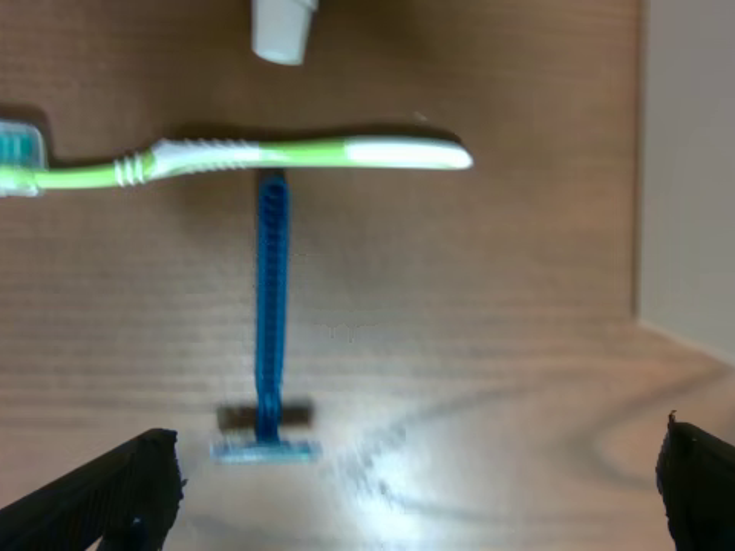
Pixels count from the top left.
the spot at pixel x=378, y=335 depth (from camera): 8.5 inches
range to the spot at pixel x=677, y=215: 7.6 inches
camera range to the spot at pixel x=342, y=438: 8.8 inches
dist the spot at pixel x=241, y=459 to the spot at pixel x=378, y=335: 3.0 inches
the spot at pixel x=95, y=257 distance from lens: 7.7 inches
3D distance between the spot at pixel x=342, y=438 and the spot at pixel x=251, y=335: 2.4 inches
